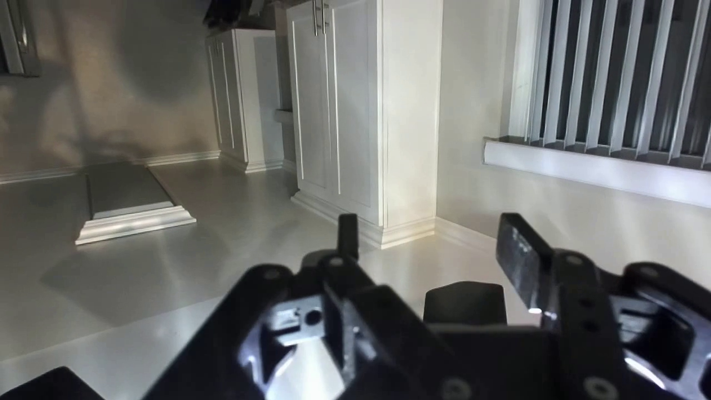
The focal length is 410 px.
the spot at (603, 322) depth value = 0.3 feet
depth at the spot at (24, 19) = 9.4 feet
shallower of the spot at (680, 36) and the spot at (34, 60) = the spot at (680, 36)
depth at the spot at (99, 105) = 10.8 feet
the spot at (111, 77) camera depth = 10.9 feet
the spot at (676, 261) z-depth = 3.9 feet
